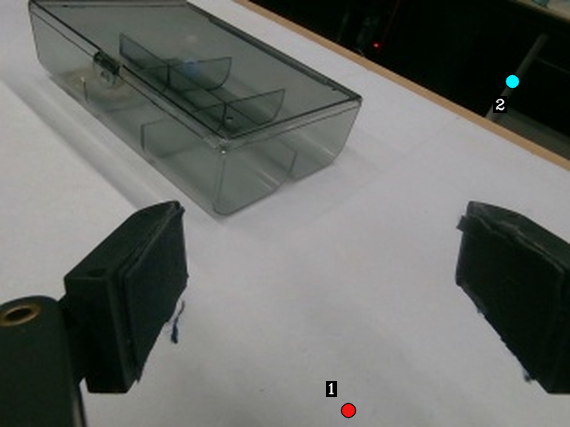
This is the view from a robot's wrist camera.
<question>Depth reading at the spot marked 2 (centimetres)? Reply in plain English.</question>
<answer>From the viewpoint of this photo, the spot marked 2 is 142 centimeters away.</answer>
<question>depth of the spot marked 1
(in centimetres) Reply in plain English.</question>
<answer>The depth of the spot marked 1 is 14 centimeters.</answer>
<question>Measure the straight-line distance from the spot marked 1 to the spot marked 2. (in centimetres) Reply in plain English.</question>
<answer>The Euclidean distance from the spot marked 1 to the spot marked 2 measures 162 centimeters.</answer>
